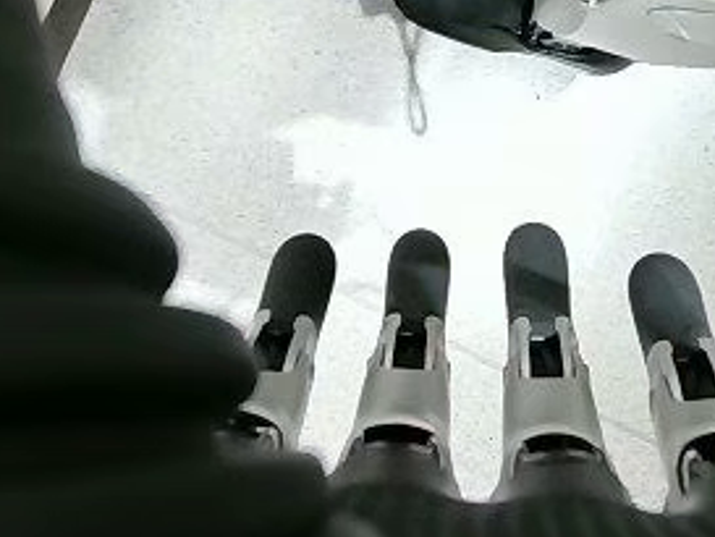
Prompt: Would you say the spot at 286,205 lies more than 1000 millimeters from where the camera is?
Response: no

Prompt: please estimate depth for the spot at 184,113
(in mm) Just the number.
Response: 596

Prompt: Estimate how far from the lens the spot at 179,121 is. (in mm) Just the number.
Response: 598

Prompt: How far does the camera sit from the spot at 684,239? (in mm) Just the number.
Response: 705

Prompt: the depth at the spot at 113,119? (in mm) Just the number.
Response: 605

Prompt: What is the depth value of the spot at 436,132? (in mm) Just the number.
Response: 614

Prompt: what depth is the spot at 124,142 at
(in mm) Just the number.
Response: 608

